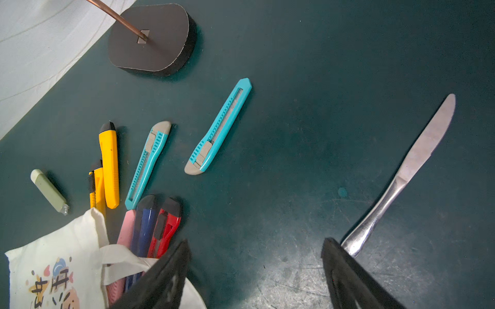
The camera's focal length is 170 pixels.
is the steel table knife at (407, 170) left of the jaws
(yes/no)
no

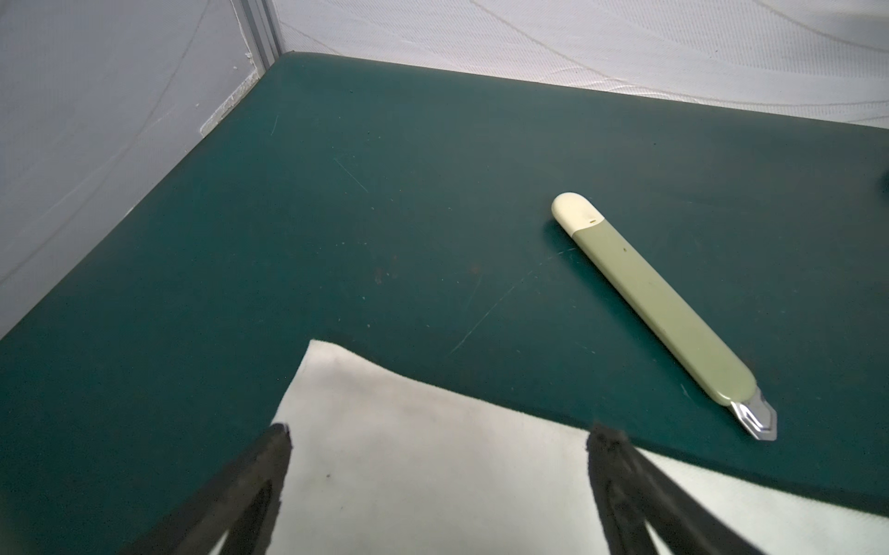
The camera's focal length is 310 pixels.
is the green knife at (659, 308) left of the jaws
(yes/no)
no

